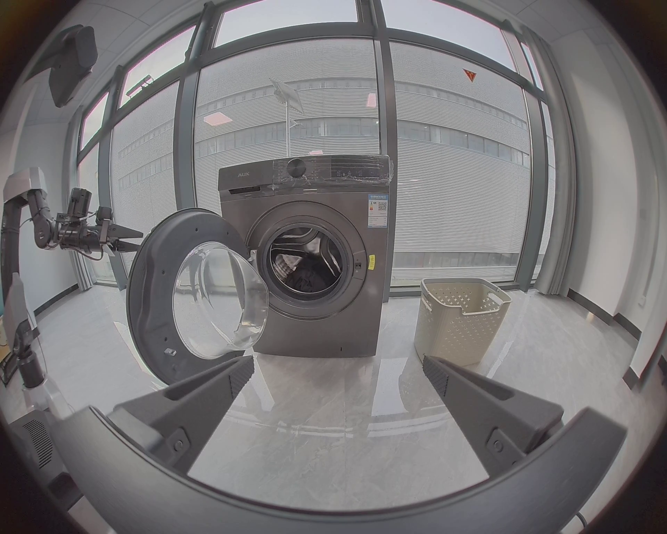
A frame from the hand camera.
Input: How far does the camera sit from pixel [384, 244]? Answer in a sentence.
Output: The depth of pixel [384, 244] is 59.8 centimetres.
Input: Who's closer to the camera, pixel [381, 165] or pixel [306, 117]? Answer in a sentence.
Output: When pixel [381, 165] and pixel [306, 117] are compared by distance to the camera, the closer is pixel [381, 165].
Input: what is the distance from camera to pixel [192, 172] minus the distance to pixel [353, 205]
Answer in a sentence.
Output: From the camera, pixel [192, 172] is more distant than pixel [353, 205] by 52.2 centimetres.
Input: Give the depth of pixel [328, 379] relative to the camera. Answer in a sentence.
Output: From where the picture was taken, pixel [328, 379] is about 68.4 centimetres away.
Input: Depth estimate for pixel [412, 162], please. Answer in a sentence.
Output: Pixel [412, 162] sits 101.3 centimetres from the camera.
